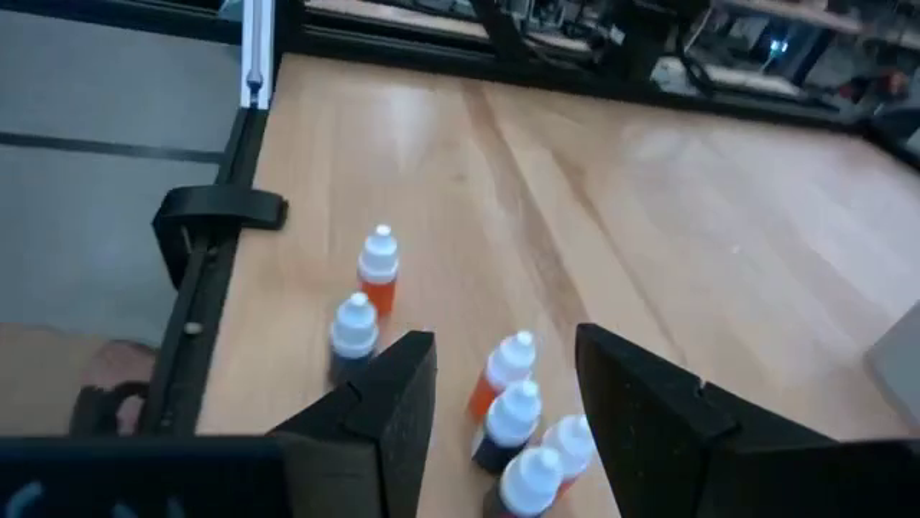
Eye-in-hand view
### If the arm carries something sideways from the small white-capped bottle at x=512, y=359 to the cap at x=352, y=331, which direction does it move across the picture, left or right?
left

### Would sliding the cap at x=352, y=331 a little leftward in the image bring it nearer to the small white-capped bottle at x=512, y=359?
no

